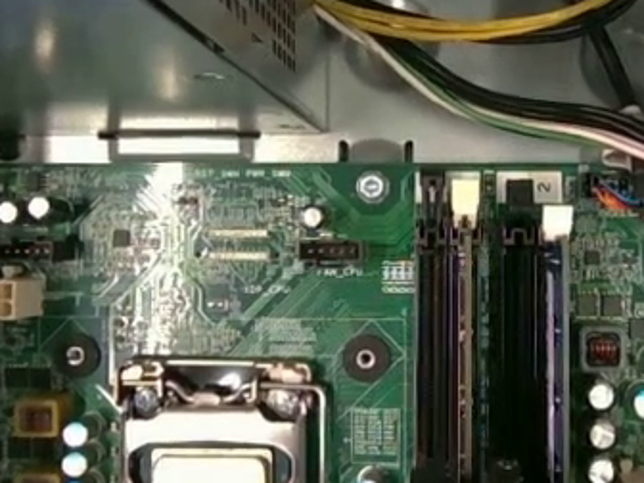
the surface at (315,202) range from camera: 19.6cm
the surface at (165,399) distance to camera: 19.8cm
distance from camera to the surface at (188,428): 19.6cm
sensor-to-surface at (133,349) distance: 20.3cm
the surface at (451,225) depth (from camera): 17.4cm
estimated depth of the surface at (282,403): 19.5cm
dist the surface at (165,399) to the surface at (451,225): 8.4cm
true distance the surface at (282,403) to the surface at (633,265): 9.4cm
